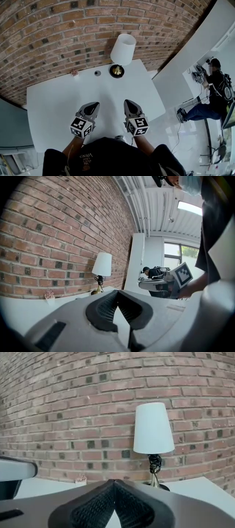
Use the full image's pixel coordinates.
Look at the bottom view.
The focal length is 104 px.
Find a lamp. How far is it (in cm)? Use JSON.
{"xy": [153, 430], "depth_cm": 33.7}
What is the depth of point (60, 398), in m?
0.575
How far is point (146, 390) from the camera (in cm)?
49.8
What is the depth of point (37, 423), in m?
0.605
